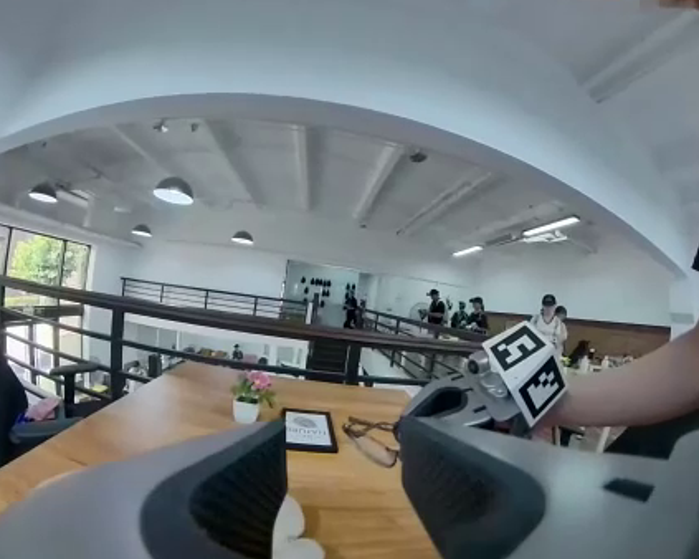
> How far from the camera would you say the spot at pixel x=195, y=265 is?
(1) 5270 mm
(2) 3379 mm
(1)
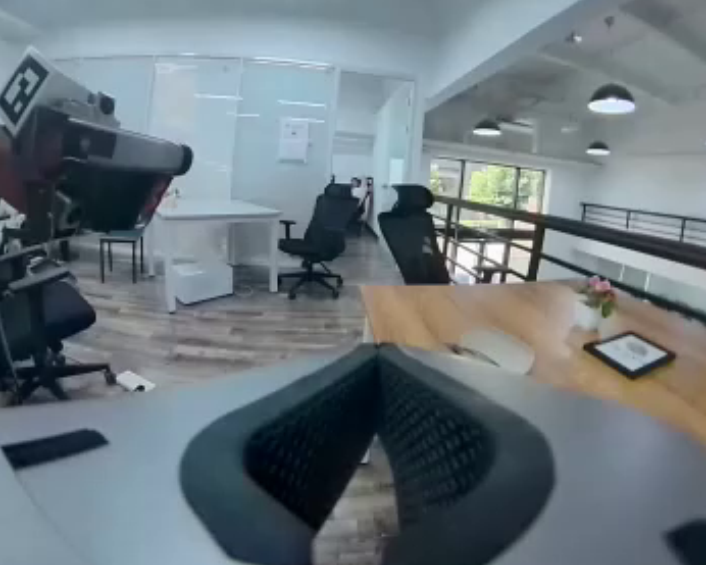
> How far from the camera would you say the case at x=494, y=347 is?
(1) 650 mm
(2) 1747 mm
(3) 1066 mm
(1)
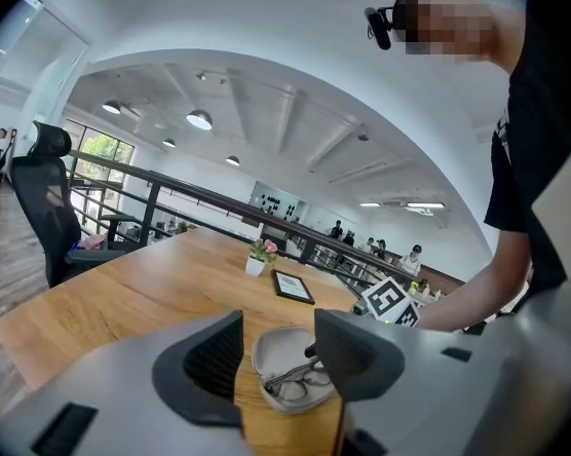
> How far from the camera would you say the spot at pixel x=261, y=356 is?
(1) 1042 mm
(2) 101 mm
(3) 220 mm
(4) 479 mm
(3)
